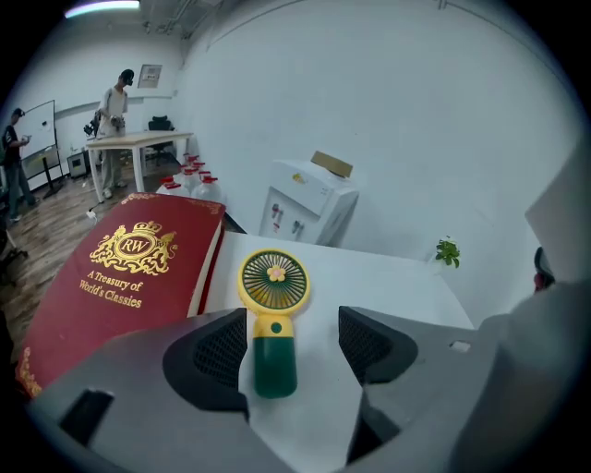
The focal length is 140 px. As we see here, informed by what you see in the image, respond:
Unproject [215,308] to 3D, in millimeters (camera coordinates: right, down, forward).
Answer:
(-89, 80, 135)

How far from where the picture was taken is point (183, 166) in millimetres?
1017

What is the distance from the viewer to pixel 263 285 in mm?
143

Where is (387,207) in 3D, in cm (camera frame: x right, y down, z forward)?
(41.8, -13.4, 55.3)

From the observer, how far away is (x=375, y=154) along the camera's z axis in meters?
0.508

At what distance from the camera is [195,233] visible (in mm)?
138

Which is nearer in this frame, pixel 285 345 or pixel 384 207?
pixel 285 345

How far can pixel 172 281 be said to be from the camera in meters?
0.095

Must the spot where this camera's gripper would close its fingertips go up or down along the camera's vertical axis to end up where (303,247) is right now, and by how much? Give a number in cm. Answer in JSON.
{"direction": "up", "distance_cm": 3.4}

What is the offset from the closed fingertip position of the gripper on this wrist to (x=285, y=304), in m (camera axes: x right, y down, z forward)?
(-0.017, 0.016, 0.026)

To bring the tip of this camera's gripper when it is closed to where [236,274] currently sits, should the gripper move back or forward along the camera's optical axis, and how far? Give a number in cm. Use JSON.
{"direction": "forward", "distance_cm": 6.6}

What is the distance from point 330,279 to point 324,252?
64 mm

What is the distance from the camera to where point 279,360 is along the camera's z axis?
0.092 meters

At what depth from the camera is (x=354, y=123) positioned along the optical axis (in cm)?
50.3

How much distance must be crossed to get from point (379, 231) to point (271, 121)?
0.923 m

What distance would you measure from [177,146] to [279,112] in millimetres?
2900

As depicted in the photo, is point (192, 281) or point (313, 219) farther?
point (313, 219)

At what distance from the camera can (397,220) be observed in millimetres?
543

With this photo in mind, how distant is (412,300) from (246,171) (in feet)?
4.006

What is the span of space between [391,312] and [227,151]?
1509 millimetres

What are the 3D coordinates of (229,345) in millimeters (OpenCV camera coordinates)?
(-38, 63, 65)

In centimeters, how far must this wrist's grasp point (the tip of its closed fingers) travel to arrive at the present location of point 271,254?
7.5

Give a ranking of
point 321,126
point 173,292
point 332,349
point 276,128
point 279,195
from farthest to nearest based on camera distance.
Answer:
point 276,128
point 321,126
point 279,195
point 332,349
point 173,292

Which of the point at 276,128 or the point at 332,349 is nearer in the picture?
the point at 332,349

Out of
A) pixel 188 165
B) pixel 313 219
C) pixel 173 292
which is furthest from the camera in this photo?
pixel 188 165

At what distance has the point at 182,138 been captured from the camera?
1.252m

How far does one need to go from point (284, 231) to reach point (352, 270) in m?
0.376
